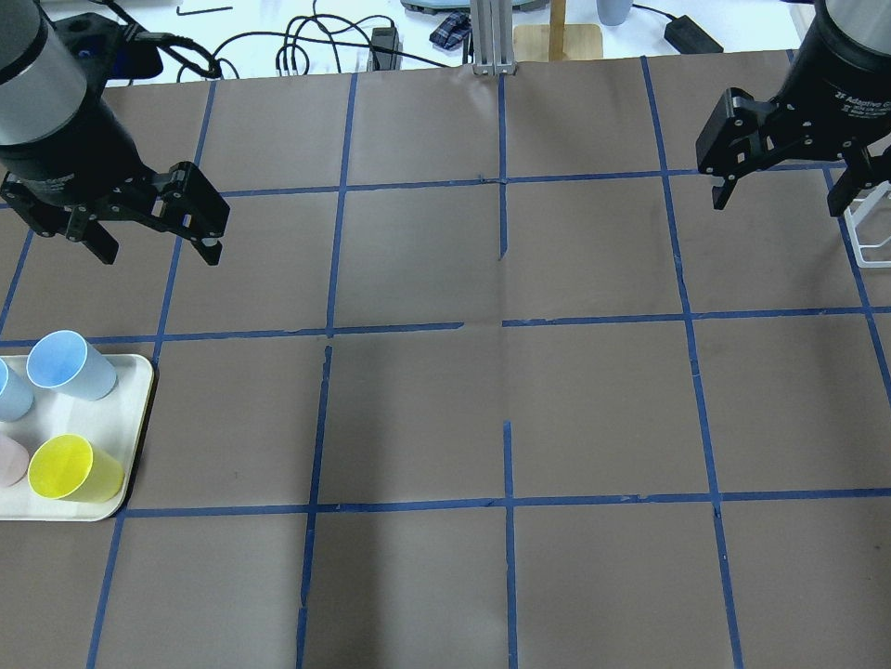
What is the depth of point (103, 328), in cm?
91.4
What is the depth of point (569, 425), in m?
0.822
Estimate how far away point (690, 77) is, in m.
1.042
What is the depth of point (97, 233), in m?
0.536
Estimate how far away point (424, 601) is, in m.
0.743
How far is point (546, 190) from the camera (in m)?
0.967
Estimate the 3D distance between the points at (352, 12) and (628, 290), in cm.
81.6
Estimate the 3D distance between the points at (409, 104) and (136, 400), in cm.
60.2
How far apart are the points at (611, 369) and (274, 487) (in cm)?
45.3
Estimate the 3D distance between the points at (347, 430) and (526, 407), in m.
0.232
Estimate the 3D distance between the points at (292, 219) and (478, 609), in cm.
61.3
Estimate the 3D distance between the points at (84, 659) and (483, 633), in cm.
45.7
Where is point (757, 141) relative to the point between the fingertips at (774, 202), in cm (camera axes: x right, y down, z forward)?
-3.6, -3.2, -5.6
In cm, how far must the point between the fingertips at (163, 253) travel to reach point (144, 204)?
8.8
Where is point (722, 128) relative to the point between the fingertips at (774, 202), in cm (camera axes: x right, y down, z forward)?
-7.1, -3.4, -8.1
